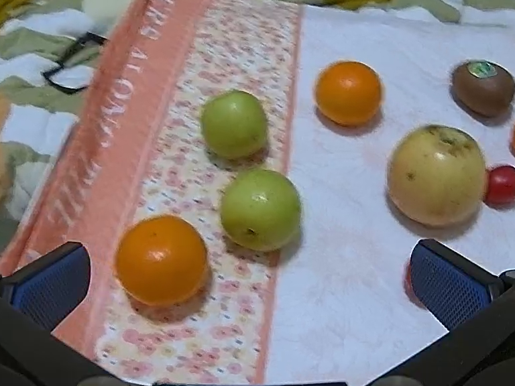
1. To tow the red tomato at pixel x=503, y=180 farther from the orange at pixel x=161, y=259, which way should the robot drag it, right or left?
right
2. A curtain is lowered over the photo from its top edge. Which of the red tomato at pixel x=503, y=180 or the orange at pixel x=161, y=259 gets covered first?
the red tomato
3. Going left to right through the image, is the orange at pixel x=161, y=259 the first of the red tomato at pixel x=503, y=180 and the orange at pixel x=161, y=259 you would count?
yes
